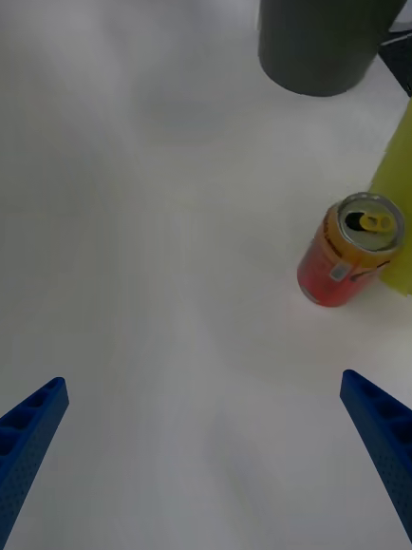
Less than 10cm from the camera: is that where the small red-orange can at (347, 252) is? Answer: No
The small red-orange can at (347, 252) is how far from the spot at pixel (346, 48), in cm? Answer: About 30.3cm.
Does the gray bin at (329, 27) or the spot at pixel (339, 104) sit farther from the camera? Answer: the spot at pixel (339, 104)
